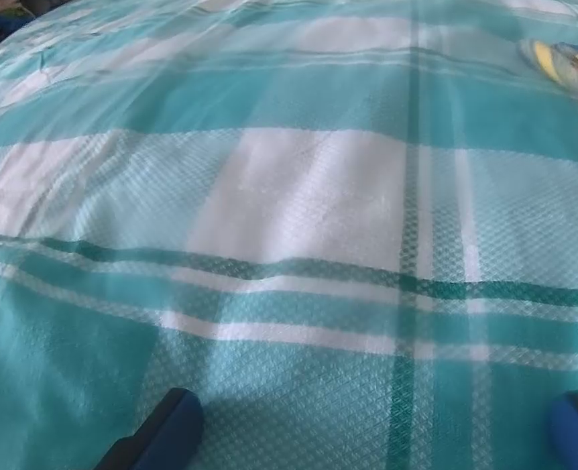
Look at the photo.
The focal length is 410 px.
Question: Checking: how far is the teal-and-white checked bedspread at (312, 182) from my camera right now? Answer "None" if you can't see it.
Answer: 15.4 centimetres

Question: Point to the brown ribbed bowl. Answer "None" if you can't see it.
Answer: None

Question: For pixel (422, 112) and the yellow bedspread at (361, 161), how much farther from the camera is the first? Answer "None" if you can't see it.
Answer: None

